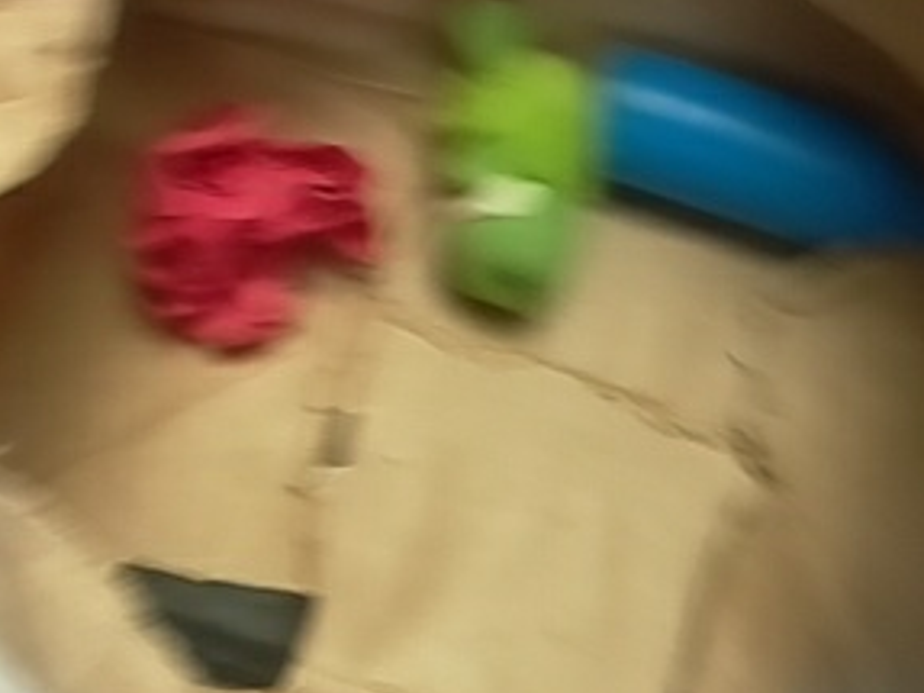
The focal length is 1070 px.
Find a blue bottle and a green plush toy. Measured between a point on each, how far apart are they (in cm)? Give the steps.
Blue bottle: pixel (703, 140), depth ≈ 25.9 cm
Green plush toy: pixel (519, 104), depth ≈ 24.6 cm
Gap across the image ≈ 4.8 cm
Depth gap = 25.9 - 24.6 = 1.3 cm
Distance = √(gap across the image² + depth gap²) = √(4.8² + 1.3²) = 5.0 cm
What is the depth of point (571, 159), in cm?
25.0
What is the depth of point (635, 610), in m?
0.259
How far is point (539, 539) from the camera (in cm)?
26.3
